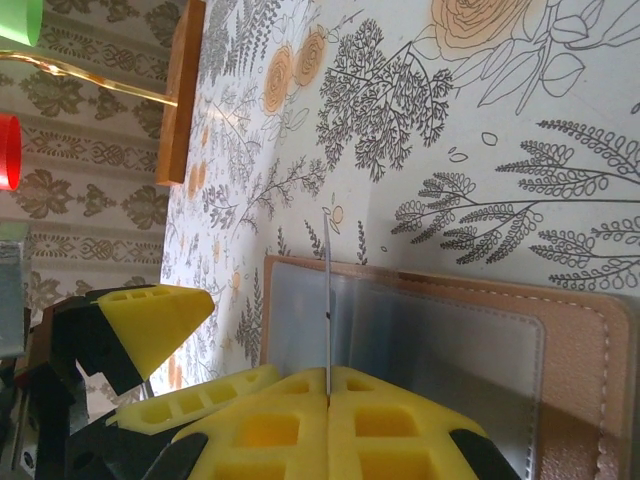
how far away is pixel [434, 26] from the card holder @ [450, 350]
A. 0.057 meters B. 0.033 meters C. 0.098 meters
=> C
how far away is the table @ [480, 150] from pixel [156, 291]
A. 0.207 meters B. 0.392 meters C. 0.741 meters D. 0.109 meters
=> A
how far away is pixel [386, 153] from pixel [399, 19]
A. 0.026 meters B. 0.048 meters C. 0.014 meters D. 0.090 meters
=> B
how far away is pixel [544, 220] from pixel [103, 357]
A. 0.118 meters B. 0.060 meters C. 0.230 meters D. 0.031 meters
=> C
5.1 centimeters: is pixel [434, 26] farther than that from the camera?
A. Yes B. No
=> A
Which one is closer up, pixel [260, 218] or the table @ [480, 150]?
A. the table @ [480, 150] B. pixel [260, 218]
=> A
